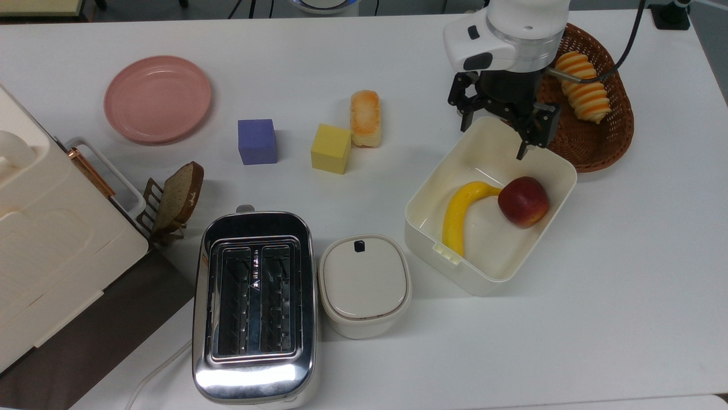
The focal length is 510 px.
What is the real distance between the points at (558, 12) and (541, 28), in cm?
2.2
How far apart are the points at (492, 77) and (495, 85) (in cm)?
1.0
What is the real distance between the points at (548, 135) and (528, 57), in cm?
15.1
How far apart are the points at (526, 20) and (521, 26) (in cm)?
0.8
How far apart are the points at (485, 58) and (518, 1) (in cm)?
7.2
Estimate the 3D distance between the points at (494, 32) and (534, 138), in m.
0.18
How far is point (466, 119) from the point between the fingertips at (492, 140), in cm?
5.2
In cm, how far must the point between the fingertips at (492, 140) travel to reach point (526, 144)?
6.0
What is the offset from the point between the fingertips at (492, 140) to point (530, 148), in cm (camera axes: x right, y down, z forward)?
4.0, 1.6, -4.7
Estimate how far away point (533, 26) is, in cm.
53.1
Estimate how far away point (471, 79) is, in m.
0.68
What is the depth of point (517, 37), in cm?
54.3
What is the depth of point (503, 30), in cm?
54.8
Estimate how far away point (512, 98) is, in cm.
62.3
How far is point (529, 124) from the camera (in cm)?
67.9
